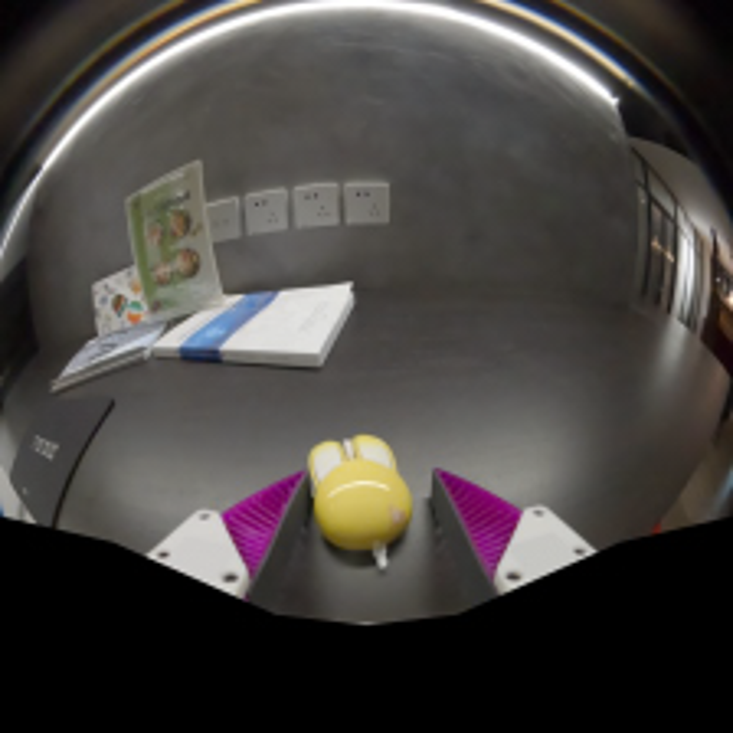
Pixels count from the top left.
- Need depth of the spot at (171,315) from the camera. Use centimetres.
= 50.2
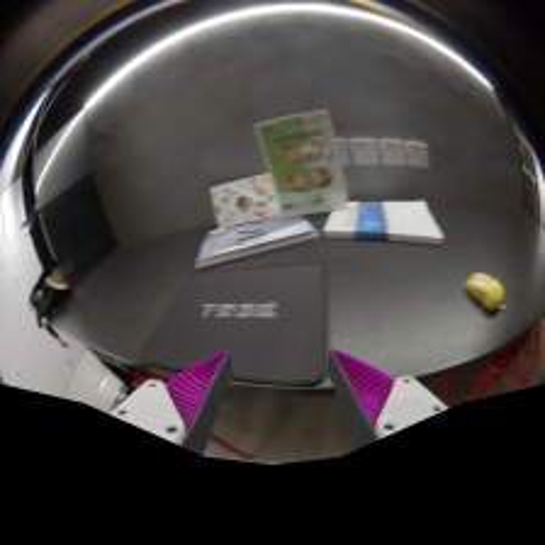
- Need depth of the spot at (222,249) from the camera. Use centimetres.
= 54.0
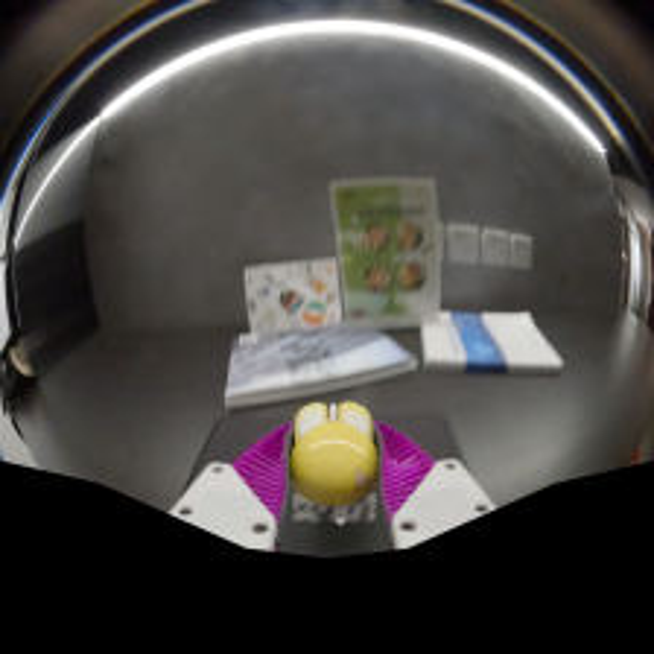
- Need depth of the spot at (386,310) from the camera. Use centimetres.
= 53.7
